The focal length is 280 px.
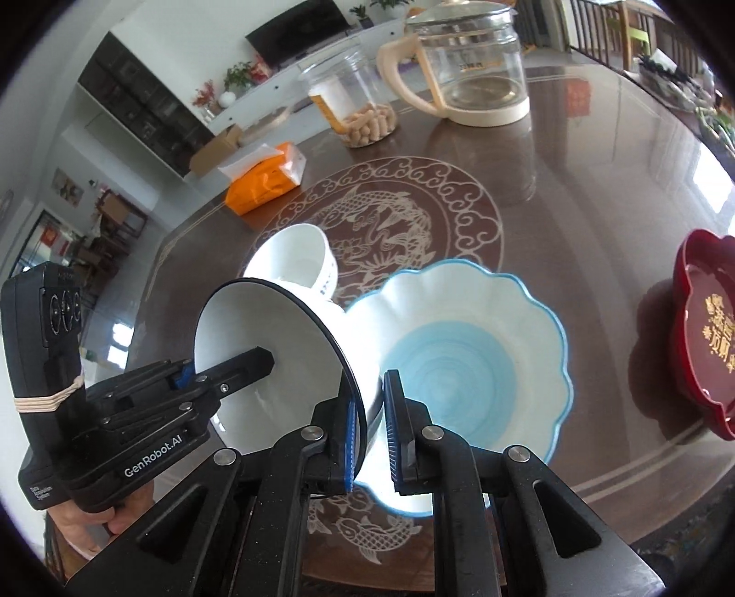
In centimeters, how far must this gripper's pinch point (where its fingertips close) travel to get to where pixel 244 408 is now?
8.2

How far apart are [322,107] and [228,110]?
2750 mm

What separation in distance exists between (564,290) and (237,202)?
1.650ft

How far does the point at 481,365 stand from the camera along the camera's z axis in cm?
19.9

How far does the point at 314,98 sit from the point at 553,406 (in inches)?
17.92

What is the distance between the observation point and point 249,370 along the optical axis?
14.5 cm

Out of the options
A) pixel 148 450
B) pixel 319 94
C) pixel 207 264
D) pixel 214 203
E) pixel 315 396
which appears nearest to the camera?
pixel 148 450

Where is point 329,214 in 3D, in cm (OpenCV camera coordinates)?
(-4.7, -12.1, 36.9)

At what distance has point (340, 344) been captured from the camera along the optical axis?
99mm

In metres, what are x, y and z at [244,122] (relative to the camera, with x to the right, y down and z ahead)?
(-1.217, -1.846, 2.276)

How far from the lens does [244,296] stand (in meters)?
0.137

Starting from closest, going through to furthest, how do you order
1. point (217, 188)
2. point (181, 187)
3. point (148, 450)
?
point (148, 450) → point (217, 188) → point (181, 187)

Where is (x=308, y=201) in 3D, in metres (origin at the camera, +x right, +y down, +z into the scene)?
(-0.082, -0.154, 0.404)

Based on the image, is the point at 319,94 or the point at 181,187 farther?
the point at 181,187

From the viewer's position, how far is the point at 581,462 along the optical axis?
0.454 feet

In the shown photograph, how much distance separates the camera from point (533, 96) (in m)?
0.310

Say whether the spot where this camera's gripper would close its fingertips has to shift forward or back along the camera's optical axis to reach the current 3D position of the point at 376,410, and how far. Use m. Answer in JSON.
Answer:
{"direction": "back", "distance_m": 0.023}

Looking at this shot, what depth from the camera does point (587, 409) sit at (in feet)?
0.504

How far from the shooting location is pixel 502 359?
0.193 m

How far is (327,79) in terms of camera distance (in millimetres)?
307

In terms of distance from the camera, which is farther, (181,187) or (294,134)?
(181,187)

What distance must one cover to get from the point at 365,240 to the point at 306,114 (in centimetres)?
226.8

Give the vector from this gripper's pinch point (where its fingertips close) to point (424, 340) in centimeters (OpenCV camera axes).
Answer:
(4.9, -0.6, 9.8)

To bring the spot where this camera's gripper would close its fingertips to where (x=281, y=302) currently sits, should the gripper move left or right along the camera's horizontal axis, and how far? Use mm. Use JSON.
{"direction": "left", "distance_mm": 43}

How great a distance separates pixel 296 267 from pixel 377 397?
23.2 centimetres

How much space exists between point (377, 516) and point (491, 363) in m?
0.158

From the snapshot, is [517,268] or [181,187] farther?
[181,187]
